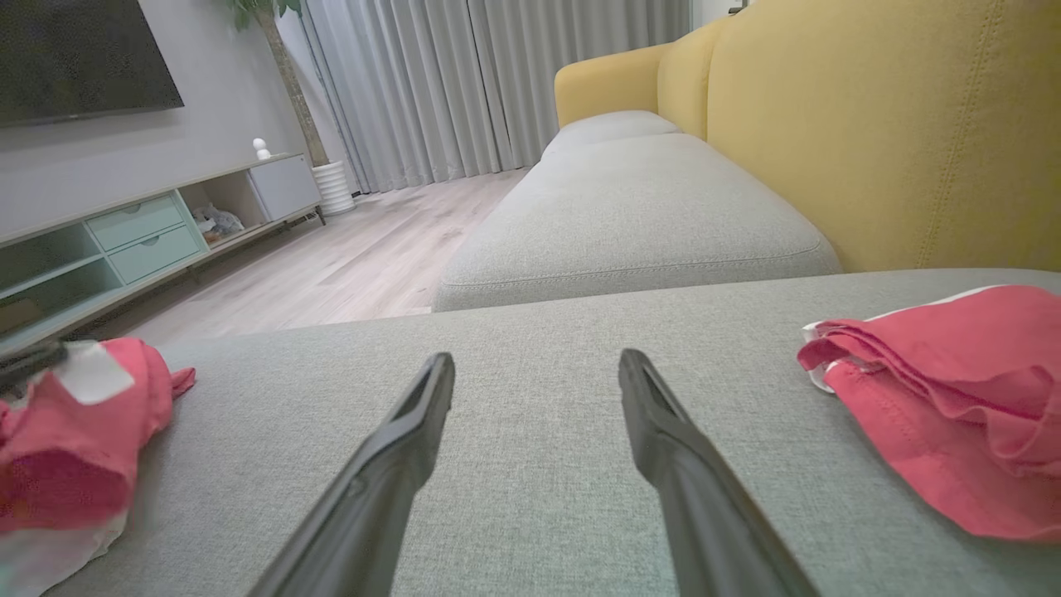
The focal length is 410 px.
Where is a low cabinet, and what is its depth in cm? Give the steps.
Location: (124, 231)
Opposite edges: (134, 198), (162, 281)
Apparent size = √((162 - 134)² + (281 - 198)²) = 88 px
Actual size ≈ 36.4 cm
Depth = focal length · actual size / apparent size = 410 · 36.4 / 88 = 169.6 cm
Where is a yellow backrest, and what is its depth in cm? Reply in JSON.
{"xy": [869, 125], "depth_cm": 48.0}
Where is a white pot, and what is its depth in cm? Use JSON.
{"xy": [336, 186], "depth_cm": 297.3}
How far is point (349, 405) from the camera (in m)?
0.28
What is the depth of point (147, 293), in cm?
204.2
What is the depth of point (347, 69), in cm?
321.5
